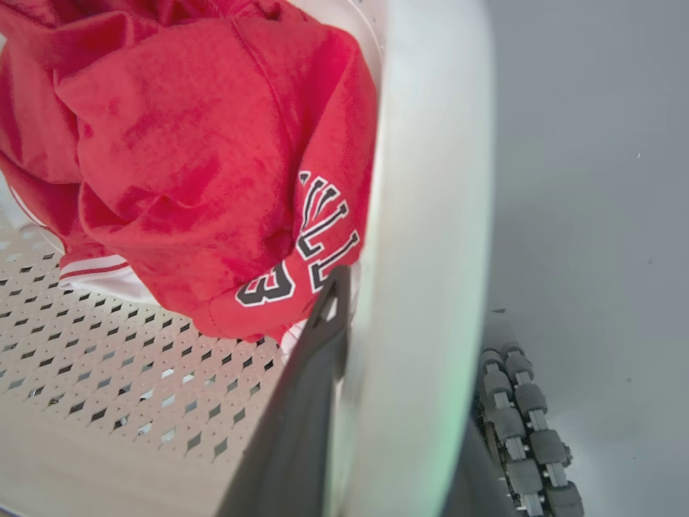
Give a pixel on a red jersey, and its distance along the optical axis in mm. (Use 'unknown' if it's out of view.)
(188,166), 149 mm
